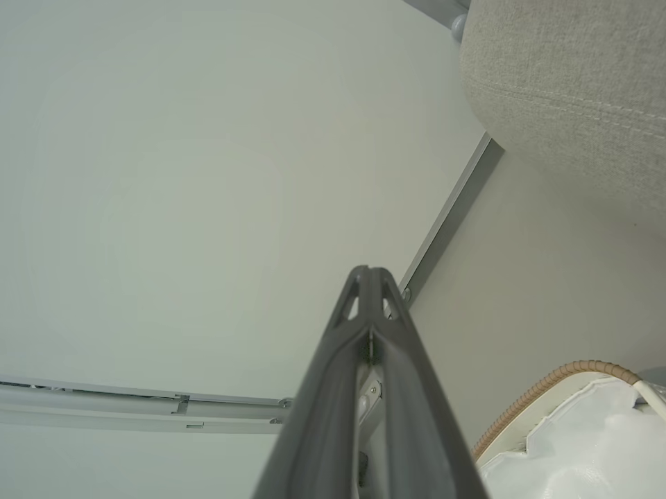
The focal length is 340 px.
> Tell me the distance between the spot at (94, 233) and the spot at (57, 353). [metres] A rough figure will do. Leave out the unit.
0.31
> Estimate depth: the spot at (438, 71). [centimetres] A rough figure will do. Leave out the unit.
54
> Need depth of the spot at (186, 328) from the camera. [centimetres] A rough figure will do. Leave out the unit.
75
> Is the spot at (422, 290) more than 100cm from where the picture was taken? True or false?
false
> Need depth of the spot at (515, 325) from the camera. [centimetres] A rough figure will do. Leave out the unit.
54
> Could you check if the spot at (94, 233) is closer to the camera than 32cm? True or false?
false
